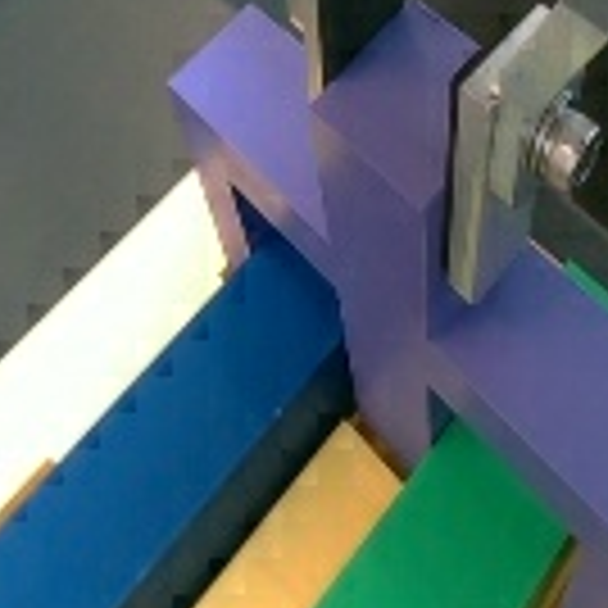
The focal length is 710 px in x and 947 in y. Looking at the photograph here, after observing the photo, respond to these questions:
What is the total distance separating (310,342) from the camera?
0.657 feet

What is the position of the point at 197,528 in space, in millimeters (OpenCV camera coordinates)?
(-27, 44, 186)

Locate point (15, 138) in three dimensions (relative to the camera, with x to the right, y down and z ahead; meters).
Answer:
(-0.144, -0.062, 0.375)

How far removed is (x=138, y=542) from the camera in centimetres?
18.2

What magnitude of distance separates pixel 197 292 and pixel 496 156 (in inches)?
5.93

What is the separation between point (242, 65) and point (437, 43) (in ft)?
0.246

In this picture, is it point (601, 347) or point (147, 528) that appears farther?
point (147, 528)

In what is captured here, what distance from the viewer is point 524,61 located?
0.109 m

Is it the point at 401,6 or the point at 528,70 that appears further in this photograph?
the point at 401,6

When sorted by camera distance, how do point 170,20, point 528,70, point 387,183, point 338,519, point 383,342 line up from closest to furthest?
point 528,70 < point 387,183 < point 383,342 < point 338,519 < point 170,20

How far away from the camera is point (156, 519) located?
7.25 inches

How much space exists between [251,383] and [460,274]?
7.7 cm

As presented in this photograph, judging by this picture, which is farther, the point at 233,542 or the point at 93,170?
the point at 93,170

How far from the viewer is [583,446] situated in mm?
140

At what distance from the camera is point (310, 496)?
207 mm

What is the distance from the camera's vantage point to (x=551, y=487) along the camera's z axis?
14.4 cm

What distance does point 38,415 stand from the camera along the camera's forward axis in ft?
0.778

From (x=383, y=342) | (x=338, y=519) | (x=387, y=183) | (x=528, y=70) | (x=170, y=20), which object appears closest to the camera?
(x=528, y=70)

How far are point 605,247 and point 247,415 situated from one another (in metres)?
0.180

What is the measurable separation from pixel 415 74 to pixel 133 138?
24.7 cm

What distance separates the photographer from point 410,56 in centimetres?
14.3

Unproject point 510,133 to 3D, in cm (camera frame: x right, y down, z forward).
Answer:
(3.3, -2.0, 11.1)

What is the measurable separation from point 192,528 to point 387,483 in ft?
0.188
